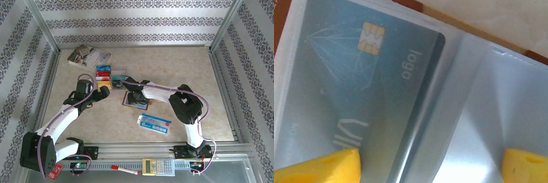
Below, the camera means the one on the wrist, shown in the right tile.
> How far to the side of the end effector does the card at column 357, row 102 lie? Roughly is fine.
3 centimetres to the left
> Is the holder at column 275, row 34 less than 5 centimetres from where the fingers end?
no
